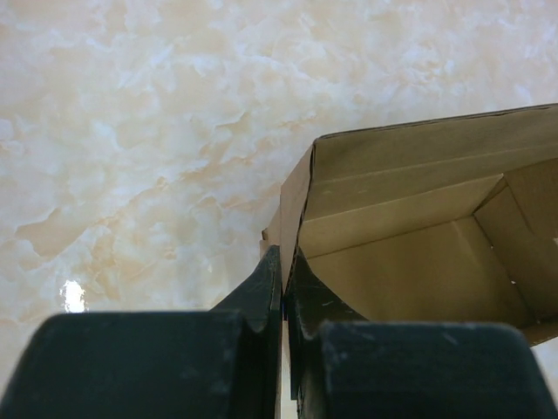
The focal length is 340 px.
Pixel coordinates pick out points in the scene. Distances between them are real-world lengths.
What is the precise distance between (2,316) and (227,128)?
0.193m

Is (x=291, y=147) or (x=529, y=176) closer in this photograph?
(x=529, y=176)

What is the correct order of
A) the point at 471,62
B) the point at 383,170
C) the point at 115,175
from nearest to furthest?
1. the point at 383,170
2. the point at 115,175
3. the point at 471,62

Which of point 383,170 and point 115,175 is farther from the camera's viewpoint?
point 115,175

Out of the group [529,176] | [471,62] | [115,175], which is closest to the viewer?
[529,176]

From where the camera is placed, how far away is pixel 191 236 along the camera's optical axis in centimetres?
24.1

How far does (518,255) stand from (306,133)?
17.7 centimetres

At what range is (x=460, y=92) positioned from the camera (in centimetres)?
29.2

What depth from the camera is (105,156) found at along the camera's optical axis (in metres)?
0.239

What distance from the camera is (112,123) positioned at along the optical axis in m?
0.243

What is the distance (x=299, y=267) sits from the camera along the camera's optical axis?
11.5 centimetres

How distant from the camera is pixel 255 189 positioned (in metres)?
0.252

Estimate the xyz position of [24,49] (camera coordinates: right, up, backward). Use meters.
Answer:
(-0.184, 0.114, -0.240)

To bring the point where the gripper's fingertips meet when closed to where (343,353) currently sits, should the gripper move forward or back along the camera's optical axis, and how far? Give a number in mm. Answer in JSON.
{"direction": "back", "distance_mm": 118}

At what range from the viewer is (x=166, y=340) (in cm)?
3.2

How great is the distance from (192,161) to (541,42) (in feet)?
1.102

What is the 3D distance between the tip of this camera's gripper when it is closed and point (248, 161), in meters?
0.122

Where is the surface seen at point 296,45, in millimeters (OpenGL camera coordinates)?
(11, 133, -274)

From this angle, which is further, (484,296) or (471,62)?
(471,62)

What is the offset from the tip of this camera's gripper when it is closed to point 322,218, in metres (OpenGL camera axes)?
(0.022, 0.014, -0.056)

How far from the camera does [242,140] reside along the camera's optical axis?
256 millimetres

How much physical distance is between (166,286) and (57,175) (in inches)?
4.21

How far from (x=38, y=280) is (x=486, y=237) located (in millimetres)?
324

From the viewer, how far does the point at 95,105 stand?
243 mm

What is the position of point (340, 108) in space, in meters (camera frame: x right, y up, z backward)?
(0.046, 0.081, -0.272)

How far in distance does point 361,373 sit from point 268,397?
0.042m

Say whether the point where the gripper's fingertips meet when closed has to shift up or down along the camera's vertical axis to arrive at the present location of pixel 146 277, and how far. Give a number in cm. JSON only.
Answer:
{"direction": "down", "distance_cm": 2.7}
